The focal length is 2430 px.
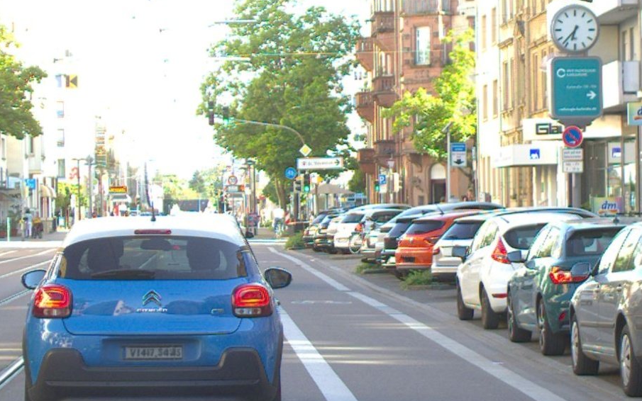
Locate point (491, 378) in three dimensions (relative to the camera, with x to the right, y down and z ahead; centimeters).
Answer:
(158, 164, 2244)

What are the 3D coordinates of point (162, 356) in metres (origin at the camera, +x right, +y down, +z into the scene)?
(-0.99, 0.96, 15.09)

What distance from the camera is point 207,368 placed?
49.4 feet

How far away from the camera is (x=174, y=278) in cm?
1535

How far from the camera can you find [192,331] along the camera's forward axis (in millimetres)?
15121

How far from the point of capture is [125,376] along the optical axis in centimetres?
1503

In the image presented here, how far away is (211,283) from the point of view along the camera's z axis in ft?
49.8

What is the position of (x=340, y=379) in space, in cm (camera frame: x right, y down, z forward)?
(18, 161, 2198)

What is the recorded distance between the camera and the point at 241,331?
49.8 ft

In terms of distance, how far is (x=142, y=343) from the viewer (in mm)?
15115

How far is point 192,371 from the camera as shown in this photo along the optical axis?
49.3 feet

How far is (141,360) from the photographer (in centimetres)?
1505
